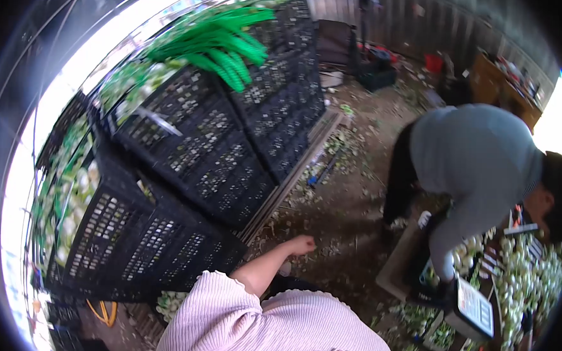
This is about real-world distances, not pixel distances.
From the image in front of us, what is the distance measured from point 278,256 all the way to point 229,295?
0.27m

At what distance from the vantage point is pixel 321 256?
53.30 inches

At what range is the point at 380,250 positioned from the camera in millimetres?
1273

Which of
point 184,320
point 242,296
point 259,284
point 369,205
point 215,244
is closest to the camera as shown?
point 184,320

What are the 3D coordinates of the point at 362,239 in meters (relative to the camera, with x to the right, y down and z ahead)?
(0.623, 0.486, 1.353)

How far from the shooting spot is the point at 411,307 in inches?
36.16

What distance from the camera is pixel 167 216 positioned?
62.1cm

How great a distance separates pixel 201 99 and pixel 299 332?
81.4 cm

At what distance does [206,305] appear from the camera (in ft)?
0.55

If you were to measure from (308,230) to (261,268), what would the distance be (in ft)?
3.83

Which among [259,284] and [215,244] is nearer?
[259,284]

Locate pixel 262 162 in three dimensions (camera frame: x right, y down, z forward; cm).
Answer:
(-12.2, -8.4, 129.4)

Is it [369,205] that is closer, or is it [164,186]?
[164,186]

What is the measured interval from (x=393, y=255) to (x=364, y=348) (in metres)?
1.09

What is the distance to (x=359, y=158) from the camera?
5.706 feet

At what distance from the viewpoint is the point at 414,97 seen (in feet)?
6.60

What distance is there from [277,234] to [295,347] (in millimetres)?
1437

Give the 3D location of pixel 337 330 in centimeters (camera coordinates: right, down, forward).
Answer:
(7.9, 21.3, 20.0)

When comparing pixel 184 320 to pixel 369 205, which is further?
pixel 369 205

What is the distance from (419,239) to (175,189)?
54.41 inches

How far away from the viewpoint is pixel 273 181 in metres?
1.52

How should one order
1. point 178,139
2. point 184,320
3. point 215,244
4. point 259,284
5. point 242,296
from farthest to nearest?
point 215,244
point 178,139
point 259,284
point 242,296
point 184,320

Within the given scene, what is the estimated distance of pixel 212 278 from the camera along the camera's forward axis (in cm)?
20.6
